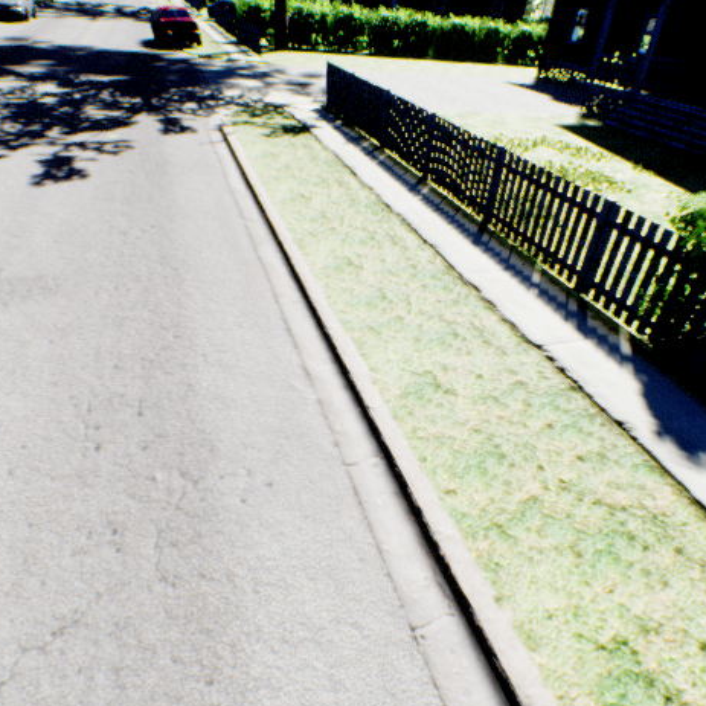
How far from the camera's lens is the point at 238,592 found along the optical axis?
10.1 feet

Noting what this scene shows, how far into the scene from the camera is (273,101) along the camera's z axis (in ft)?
52.2

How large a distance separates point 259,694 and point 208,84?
19278mm

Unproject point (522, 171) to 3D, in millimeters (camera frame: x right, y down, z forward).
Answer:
(2567, -2729, 7200)

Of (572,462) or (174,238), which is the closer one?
(572,462)

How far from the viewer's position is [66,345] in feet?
16.6

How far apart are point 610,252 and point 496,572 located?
445 centimetres

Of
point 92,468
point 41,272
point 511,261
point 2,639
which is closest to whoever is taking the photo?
point 2,639

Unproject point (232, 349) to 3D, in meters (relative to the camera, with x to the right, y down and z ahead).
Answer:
(-1.21, -0.03, 5.12)

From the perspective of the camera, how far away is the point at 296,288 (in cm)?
625

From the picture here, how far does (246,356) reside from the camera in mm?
5051

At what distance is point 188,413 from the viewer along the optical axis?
14.2 feet

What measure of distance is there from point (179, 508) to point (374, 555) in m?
1.42

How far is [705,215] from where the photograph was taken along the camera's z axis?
4.73 m

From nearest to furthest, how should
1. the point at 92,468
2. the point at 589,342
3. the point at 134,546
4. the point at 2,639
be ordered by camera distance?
the point at 2,639
the point at 134,546
the point at 92,468
the point at 589,342

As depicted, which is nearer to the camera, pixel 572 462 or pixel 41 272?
pixel 572 462

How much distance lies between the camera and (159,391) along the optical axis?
14.9 feet

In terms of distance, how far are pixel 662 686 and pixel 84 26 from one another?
3945cm

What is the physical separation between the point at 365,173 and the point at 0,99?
10.2m

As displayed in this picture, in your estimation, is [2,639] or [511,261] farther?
[511,261]

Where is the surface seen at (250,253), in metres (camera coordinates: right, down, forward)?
(-1.40, -1.38, 6.99)

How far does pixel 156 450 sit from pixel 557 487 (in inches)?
124

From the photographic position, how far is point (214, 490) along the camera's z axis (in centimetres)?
369
